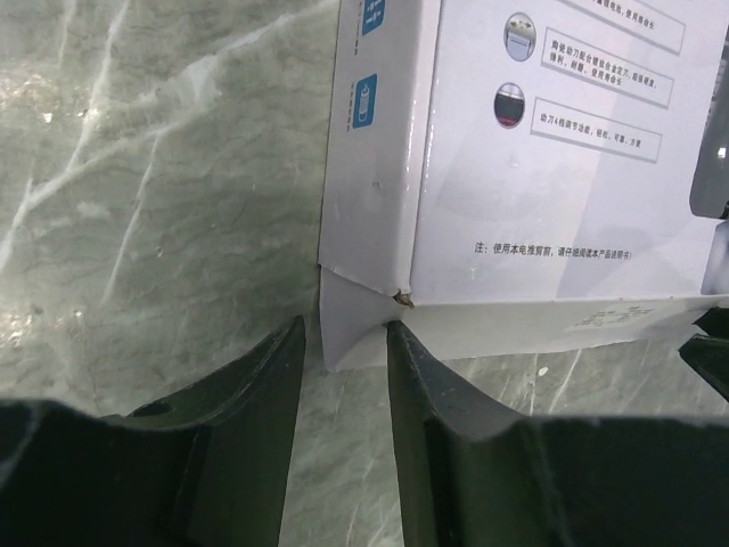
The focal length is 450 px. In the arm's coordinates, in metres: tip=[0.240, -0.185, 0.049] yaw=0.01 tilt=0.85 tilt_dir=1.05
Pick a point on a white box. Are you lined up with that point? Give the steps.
White box: pixel (515, 141)
Where the gripper would land if lowered vertically: (300, 304)
Error right in the picture ≈ 0.047 m
Error up in the picture ≈ 0.062 m
Picture right, in the arm's axes = (cos(yaw), sin(yaw)) = (cos(0.01), sin(0.01)) = (1.000, 0.010)
Picture up, in the arm's axes = (-sin(yaw), cos(yaw)) = (-0.010, 1.000)
Move = error right × picture right + error up × picture up = 0.047 × (1.000, 0.010) + 0.062 × (-0.010, 1.000) = (0.046, 0.062) m
Target = tip + move = (0.240, -0.185) + (0.046, 0.062) = (0.286, -0.123) m
Distance to move = √(0.046² + 0.062²) = 0.077 m
Lined up (within 0.02 m)? 0.077 ≥ 0.02, so no
